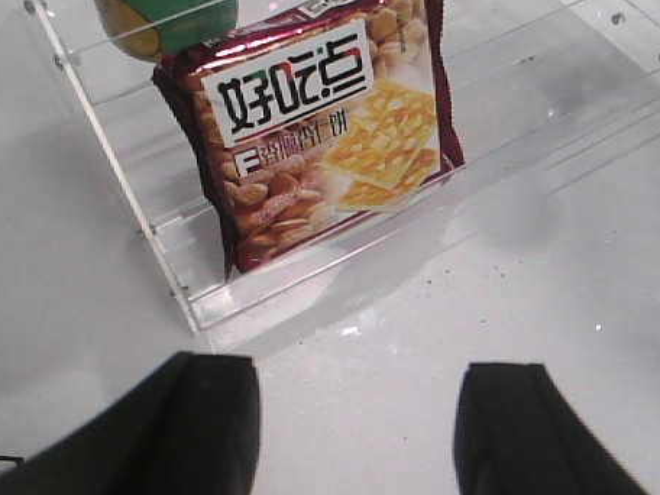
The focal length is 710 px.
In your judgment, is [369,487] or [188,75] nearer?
[188,75]

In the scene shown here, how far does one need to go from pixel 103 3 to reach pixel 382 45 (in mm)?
125

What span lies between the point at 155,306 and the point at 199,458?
302 mm

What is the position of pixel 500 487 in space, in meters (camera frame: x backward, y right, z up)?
(-0.082, 0.020, -0.028)

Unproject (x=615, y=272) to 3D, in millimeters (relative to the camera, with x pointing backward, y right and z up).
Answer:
(-386, 158, -14)

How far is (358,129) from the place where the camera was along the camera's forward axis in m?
0.350

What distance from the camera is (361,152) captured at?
0.359m

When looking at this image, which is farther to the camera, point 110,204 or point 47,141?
point 47,141

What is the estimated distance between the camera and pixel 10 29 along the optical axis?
50.6 centimetres

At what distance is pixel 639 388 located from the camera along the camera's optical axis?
1.146 feet

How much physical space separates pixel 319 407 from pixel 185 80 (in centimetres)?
16.5

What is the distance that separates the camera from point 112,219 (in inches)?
16.32

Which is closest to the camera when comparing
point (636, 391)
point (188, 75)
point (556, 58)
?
point (188, 75)

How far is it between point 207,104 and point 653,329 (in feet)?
0.827

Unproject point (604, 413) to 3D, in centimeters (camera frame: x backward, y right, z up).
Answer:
(-34.3, 13.4, -8.1)

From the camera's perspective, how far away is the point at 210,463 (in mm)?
89

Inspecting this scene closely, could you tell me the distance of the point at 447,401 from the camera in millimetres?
348

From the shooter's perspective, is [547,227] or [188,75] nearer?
[188,75]

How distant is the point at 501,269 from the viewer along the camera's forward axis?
389mm

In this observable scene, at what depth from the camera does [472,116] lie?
452 millimetres

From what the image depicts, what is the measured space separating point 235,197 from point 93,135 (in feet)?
0.520

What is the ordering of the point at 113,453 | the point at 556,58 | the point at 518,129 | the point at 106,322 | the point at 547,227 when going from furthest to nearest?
1. the point at 556,58
2. the point at 518,129
3. the point at 547,227
4. the point at 106,322
5. the point at 113,453

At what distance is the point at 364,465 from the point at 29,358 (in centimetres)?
17.7
